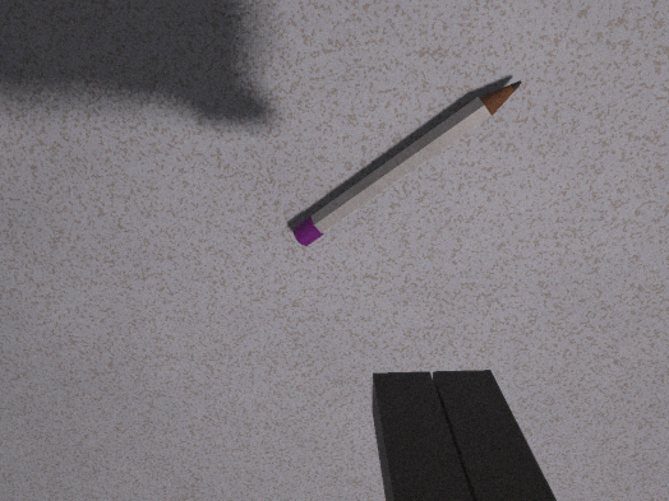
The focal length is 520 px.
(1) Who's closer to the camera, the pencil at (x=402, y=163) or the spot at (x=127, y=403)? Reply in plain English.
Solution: Going with the pencil at (x=402, y=163).
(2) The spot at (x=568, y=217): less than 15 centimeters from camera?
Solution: no
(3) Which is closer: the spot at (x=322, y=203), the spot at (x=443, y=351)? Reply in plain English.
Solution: The spot at (x=322, y=203) is nearer.
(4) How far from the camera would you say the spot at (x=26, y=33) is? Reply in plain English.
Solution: About 19.7 centimeters from the camera.
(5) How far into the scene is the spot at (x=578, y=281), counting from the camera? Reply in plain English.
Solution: 25.1 centimeters from the camera.
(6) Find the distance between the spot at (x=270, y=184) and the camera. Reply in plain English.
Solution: 22.8 centimeters from the camera.
